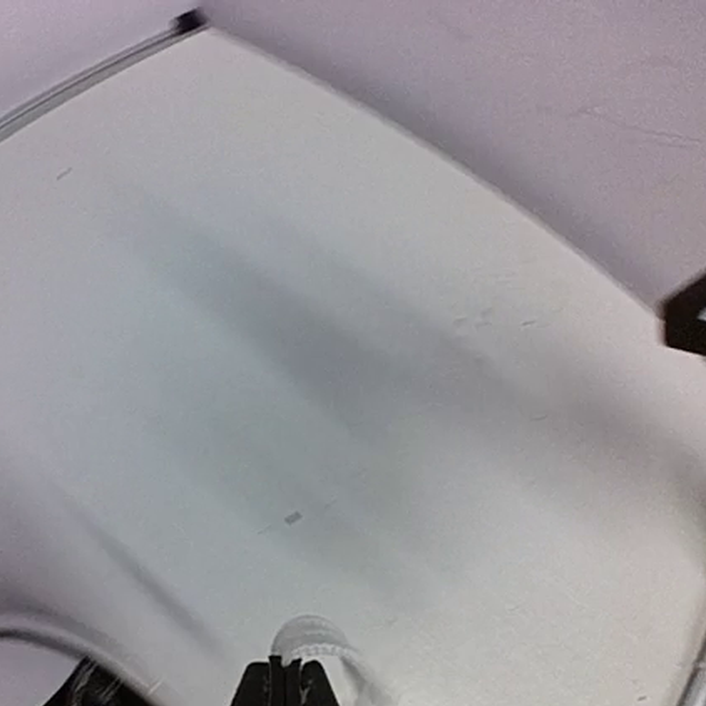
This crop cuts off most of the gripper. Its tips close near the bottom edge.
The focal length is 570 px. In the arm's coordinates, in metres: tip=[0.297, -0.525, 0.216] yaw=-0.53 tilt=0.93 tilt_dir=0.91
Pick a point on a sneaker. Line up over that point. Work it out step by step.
Sneaker: pixel (49, 701)
Going straight down, the gripper lands at: (224, 667)
Error right in the picture ≈ -0.085 m
Error up in the picture ≈ -0.024 m
Picture right, in the arm's axes = (cos(yaw), sin(yaw)) = (cos(-0.53), sin(-0.53)) = (0.863, -0.506)
Picture up, in the arm's axes = (-sin(yaw), cos(yaw)) = (0.506, 0.863)
Move = error right * picture right + error up * picture up = -0.085 * (0.863, -0.506) + (-0.024) * (0.506, 0.863) = (-0.085, 0.022) m
Goal = tip + move = (0.297, -0.525) + (-0.085, 0.022) = (0.212, -0.503) m
Length of the move = sqrt((-0.085)^2 + 0.022^2) = 0.088 m
Lined up before the move (within 0.02 m)? 0.088 >= 0.02, so no
